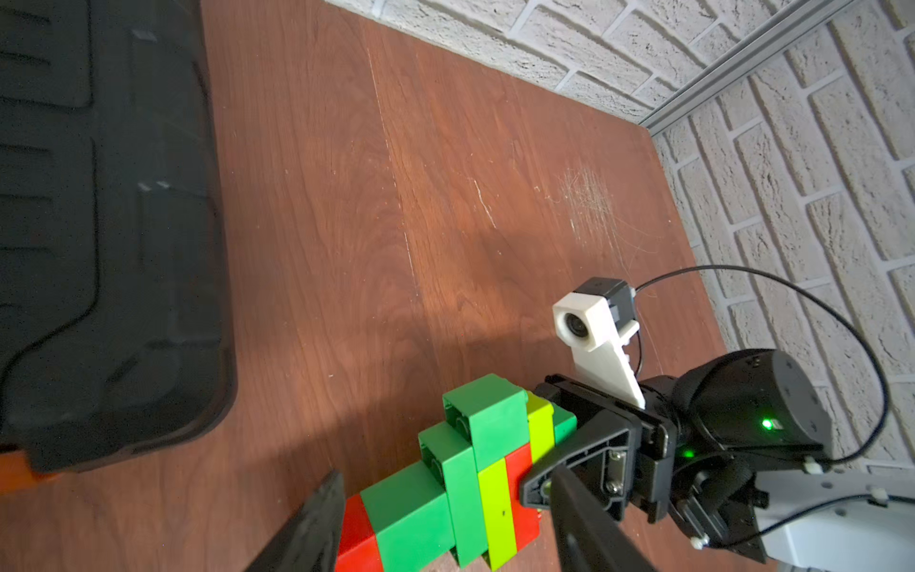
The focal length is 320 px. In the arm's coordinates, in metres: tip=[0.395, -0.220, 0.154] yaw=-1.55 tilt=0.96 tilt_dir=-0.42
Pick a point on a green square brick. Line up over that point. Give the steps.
Green square brick: at (405, 501)
Spot straight below the gripper: (339, 449)
Offset right in the image ≈ 0.021 m
Offset up in the image ≈ -0.020 m
Image right, in the arm's axes = (cos(yaw), sin(yaw)) = (cos(-1.55), sin(-1.55)) = (0.021, -1.000)
Image up, in the arm's axes = (-sin(yaw), cos(yaw)) = (1.000, 0.021)
Move = offset right * image right + offset up * image up = 0.021 * (0.021, -1.000) + (-0.020) * (1.000, 0.021) = (-0.020, -0.021) m
New position = tip + move = (0.395, -0.220) + (-0.020, -0.021) = (0.375, -0.241) m
Length of the move = sqrt((-0.020)^2 + (-0.021)^2) = 0.029 m
Already lined up (within 0.02 m)? 0.029 >= 0.02, so no
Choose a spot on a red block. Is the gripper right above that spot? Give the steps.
Red block: at (357, 549)
Spot straight below the gripper: (339, 449)
Offset right in the image ≈ -0.003 m
Offset up in the image ≈ -0.035 m
Image right, in the arm's axes = (cos(yaw), sin(yaw)) = (cos(-1.55), sin(-1.55)) = (0.021, -1.000)
Image up, in the arm's axes = (-sin(yaw), cos(yaw)) = (1.000, 0.021)
Move = offset right * image right + offset up * image up = -0.003 * (0.021, -1.000) + (-0.035) * (1.000, 0.021) = (-0.035, 0.002) m
New position = tip + move = (0.395, -0.220) + (-0.035, 0.002) = (0.360, -0.218) m
Length of the move = sqrt((-0.035)^2 + 0.002^2) = 0.035 m
Lined up (within 0.02 m)? 0.035 >= 0.02, so no
